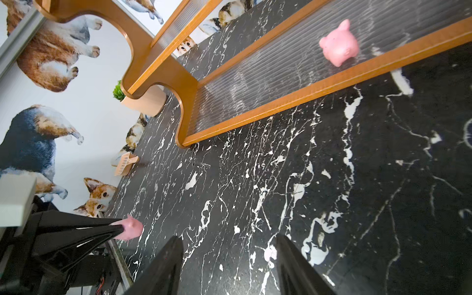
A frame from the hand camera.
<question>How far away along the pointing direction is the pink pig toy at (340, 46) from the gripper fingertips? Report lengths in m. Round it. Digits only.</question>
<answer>0.16</answer>
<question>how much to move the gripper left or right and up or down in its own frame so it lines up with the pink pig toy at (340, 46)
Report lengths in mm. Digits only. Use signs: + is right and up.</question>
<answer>[125, 102]</answer>
